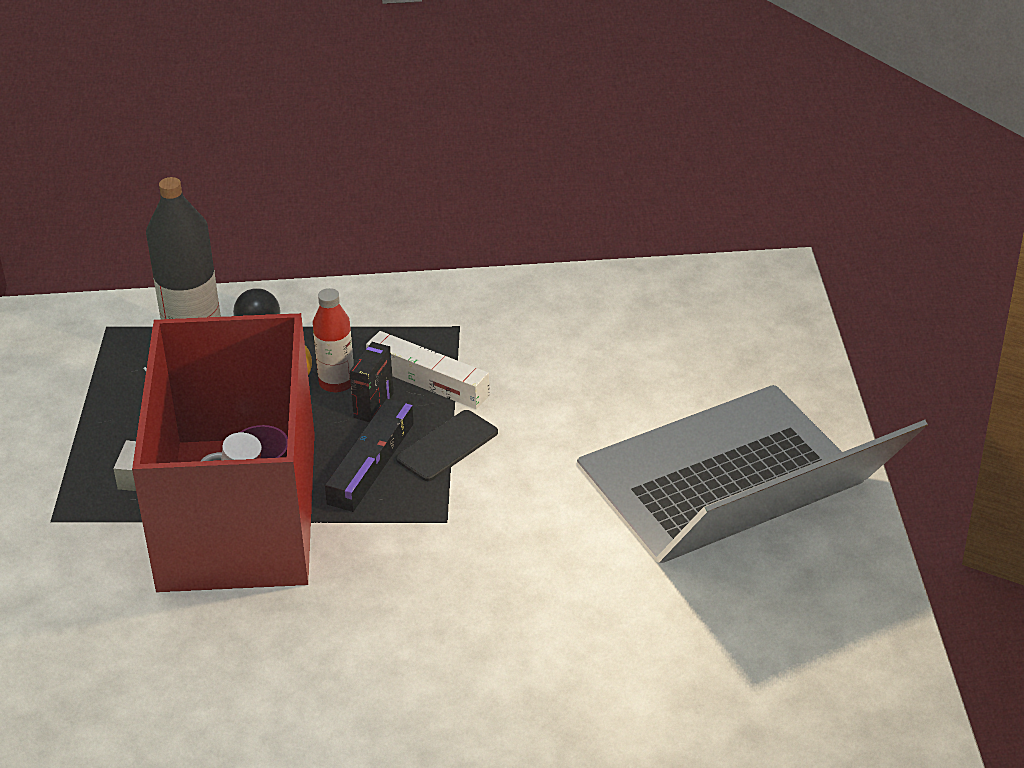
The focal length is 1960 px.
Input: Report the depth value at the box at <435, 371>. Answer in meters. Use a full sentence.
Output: The camera's distance to the box at <435, 371> comes out to 2.84 meters.
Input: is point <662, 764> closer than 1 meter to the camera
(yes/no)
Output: No
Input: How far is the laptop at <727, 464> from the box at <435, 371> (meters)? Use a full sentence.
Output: The Euclidean distance from the laptop at <727, 464> to the box at <435, 371> measures 0.45 meters.
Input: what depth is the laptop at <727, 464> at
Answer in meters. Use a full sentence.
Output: The estimated depth of the laptop at <727, 464> from the camera is 2.72 meters.
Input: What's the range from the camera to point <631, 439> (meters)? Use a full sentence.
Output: From the look of it, point <631, 439> is 2.77 meters from the camera.
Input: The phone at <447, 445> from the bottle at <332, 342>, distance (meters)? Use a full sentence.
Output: The segment joining the phone at <447, 445> and the bottle at <332, 342> has a length of 0.23 meters.
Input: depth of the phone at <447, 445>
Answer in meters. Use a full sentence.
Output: The image puts the phone at <447, 445> at a depth of 2.77 meters.
